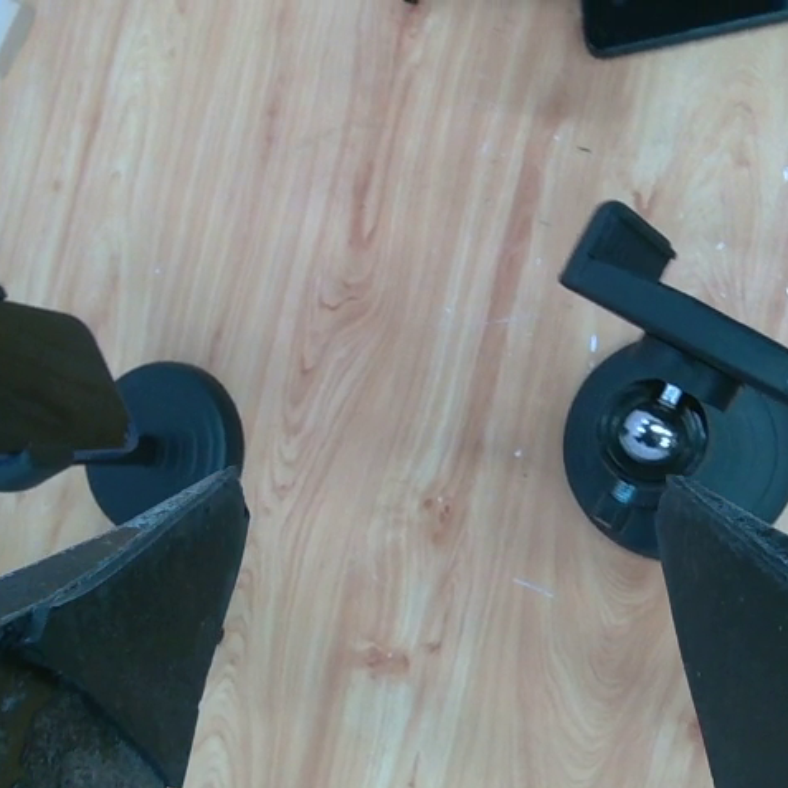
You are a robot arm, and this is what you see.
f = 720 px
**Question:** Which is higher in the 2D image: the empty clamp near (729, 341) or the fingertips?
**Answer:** The empty clamp near (729, 341) is higher in the 2D image.

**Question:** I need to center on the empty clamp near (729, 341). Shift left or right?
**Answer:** Hmm, right.

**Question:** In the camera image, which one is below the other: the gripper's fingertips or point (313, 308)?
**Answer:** In the camera image, the gripper's fingertips are below point (313, 308).

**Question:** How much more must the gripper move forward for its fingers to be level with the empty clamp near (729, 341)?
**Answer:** Around 25 millimetres forward.

